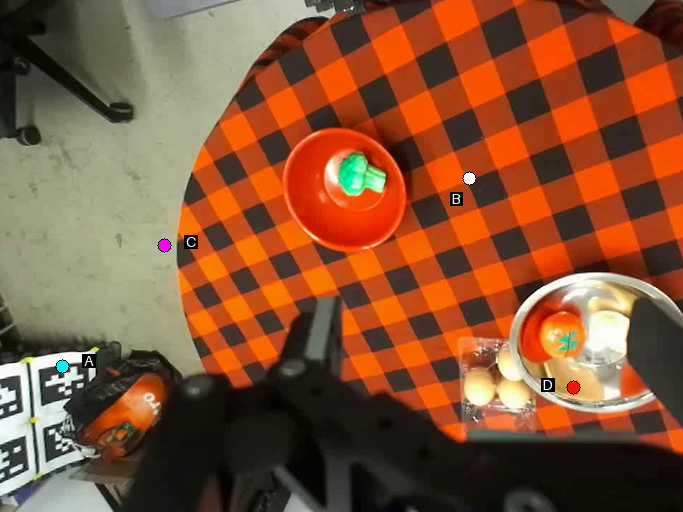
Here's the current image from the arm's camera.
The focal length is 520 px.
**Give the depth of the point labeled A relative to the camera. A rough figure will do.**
The point labeled A sits about 1978 millimetres away.

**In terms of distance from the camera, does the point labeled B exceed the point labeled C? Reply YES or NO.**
NO

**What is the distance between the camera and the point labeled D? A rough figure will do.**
Roughly 660 millimetres from the viewpoint.

